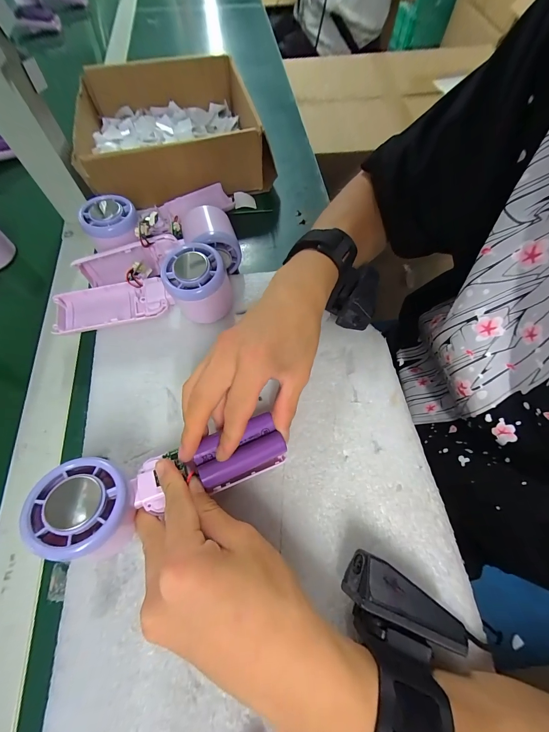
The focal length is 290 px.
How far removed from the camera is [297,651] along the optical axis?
141 mm

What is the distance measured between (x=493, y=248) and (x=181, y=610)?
11.04 inches

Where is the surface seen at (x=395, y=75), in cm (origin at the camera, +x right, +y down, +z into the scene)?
(30.3, -72.8, 72.3)

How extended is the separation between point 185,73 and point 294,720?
0.658 metres

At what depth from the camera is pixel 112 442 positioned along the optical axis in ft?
0.801

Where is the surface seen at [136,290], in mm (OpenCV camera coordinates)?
(-134, -73, 281)

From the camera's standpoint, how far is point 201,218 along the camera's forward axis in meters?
0.307

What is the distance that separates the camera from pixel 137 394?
0.264 metres

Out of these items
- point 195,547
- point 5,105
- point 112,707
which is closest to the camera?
point 195,547

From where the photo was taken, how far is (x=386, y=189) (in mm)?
268

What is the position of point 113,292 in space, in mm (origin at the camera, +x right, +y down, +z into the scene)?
(-157, -72, 283)

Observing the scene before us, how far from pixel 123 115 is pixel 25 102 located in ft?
0.627

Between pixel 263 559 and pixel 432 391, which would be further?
pixel 432 391

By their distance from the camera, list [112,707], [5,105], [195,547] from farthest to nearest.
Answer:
[5,105], [112,707], [195,547]

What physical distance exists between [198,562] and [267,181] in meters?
0.413

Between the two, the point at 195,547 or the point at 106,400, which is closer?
the point at 195,547

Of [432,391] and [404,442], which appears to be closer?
[404,442]

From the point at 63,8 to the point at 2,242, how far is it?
2.381 ft

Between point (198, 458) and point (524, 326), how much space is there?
0.251m

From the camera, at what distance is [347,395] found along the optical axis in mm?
263

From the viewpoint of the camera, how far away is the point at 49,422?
26.2 centimetres

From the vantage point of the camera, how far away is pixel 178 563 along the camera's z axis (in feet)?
0.468

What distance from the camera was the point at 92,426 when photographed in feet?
0.817
